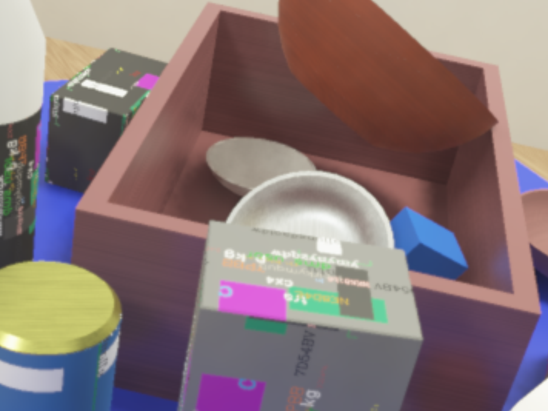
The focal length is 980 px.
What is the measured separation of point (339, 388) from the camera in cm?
41.3

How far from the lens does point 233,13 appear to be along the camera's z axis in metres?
0.852

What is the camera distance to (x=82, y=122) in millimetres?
751

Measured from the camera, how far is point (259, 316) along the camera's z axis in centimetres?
39.4

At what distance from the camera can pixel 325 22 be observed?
2.156 ft

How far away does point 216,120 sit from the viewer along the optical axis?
2.963 feet

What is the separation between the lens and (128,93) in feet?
2.538

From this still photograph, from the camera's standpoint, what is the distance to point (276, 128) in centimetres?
89.9
